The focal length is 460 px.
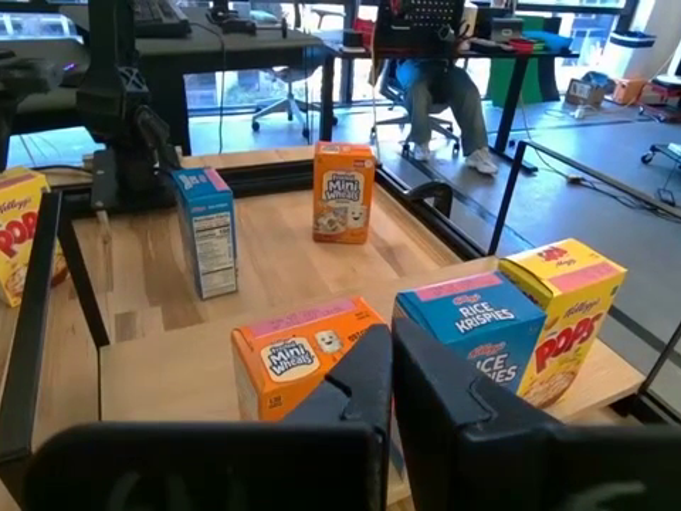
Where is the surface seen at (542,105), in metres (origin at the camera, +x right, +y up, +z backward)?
(2.042, 1.513, -4.608)

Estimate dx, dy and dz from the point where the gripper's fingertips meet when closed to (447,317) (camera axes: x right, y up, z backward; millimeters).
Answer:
(43, -13, -128)

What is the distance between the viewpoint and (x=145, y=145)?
2.052ft

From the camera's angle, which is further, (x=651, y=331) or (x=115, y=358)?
(x=651, y=331)

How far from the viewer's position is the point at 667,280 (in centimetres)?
217.4

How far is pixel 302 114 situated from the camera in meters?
3.549

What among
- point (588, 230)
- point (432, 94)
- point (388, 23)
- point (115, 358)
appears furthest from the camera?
point (432, 94)

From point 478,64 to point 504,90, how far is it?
30.6 cm

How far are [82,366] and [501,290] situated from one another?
0.364 metres

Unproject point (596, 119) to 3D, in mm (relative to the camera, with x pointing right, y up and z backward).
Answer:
(2418, 1280, -4290)

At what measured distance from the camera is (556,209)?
2.760m

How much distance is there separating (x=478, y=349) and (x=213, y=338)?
234mm

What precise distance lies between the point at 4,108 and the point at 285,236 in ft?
1.063

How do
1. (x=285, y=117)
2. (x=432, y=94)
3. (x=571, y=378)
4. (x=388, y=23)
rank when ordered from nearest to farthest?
(x=571, y=378), (x=388, y=23), (x=432, y=94), (x=285, y=117)

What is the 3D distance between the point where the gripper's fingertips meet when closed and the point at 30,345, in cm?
16.2

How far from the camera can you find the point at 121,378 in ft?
1.140

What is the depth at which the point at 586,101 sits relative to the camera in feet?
14.610

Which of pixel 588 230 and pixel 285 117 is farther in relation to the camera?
pixel 285 117

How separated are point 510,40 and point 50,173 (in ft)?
9.371

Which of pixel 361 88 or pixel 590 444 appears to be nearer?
pixel 590 444

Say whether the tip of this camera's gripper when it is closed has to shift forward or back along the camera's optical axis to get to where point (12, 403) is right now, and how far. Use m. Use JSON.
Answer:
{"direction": "forward", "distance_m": 0.056}

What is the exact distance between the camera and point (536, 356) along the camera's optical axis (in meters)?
0.284

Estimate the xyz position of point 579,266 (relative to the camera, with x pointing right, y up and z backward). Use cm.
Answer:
(14.9, -0.7, -28.4)

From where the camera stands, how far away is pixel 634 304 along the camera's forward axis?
6.567 feet

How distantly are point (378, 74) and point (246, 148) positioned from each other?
1.183 meters

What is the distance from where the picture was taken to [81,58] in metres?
1.069

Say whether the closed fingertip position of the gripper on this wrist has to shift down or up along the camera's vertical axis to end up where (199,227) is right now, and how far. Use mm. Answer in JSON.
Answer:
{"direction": "up", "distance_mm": 46}
